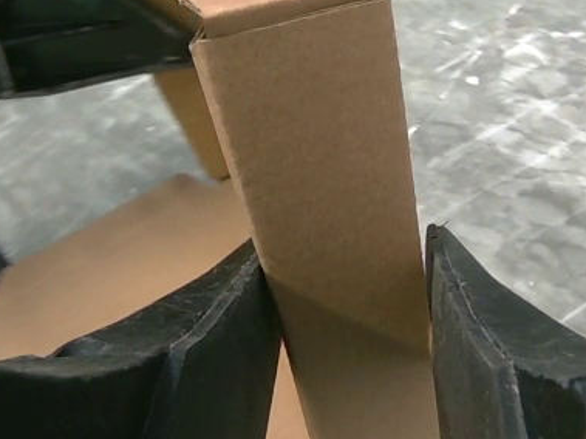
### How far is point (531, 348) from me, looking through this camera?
7.4cm

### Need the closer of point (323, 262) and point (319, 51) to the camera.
Point (319, 51)

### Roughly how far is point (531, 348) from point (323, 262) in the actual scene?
5.3cm

